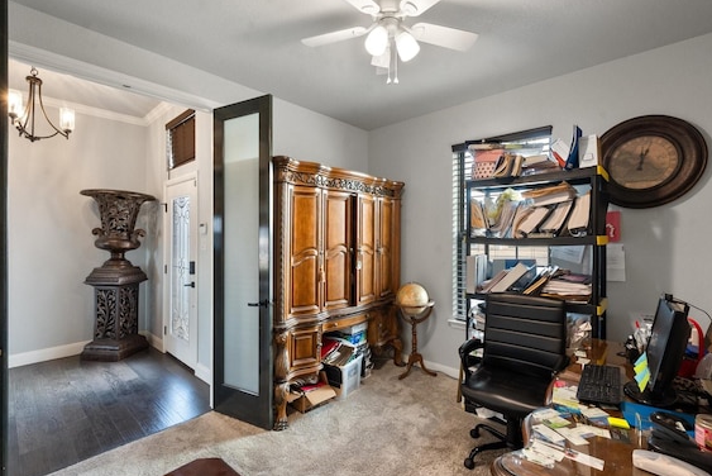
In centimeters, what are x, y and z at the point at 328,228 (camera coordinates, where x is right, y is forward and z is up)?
(-25, 312, 9)

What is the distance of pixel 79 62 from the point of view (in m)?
2.12

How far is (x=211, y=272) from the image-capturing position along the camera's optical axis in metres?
3.09

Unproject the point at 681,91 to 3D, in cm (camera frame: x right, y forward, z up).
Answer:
(219, 227, 99)

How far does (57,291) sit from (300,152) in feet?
11.1

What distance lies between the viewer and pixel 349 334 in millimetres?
3368

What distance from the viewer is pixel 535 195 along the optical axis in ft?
7.99

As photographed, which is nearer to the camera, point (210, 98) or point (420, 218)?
point (210, 98)

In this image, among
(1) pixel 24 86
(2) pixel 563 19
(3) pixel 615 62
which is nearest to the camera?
(2) pixel 563 19

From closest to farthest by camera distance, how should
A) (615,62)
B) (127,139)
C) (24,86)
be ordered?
1. (615,62)
2. (24,86)
3. (127,139)

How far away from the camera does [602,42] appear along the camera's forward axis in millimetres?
2262

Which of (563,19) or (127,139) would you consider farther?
(127,139)

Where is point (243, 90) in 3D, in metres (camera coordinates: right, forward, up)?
(-0.99, 3.01, 1.30)

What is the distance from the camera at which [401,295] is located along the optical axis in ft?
11.6

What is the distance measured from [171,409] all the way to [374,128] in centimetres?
351

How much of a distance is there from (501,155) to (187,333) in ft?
11.8

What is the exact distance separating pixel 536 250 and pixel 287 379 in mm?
2333

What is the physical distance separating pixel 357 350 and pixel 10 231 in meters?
4.04

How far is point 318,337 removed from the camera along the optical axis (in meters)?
2.95

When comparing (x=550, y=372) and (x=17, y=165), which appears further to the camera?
(x=17, y=165)

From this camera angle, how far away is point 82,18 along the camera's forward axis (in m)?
2.05

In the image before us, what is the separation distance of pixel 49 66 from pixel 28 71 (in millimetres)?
1808

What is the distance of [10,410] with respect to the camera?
283 centimetres
